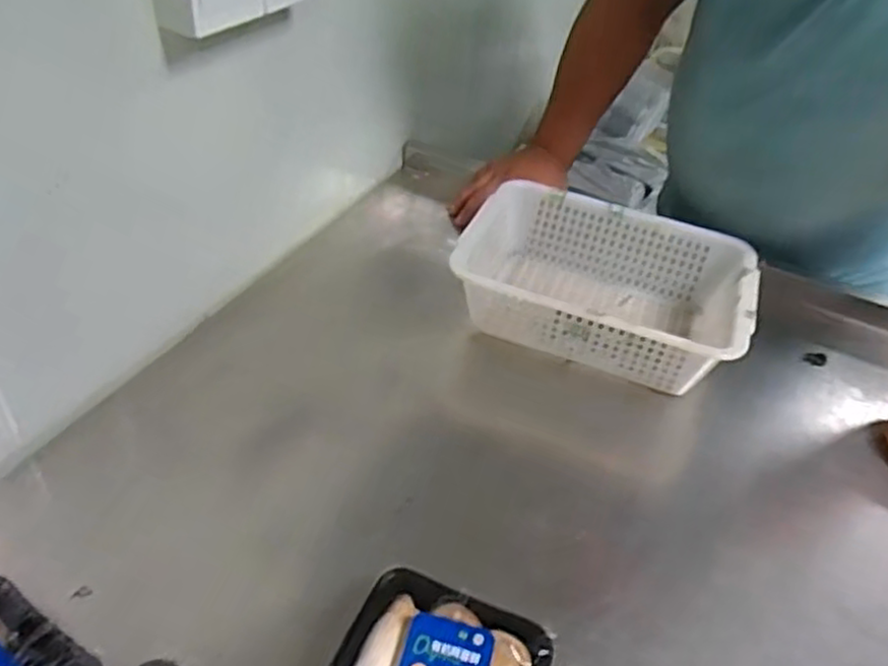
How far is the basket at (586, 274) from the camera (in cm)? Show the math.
Edges: (456, 240), (752, 337)
Physical size ≈ 35.7 cm
Size in the image = √((752 - 456)² + (337 - 240)²) = 311 px
Focal length ≈ 730 px
Distance = focal length × physical size / size in the image = 730 × 35.7 / 311 = 83.8 cm
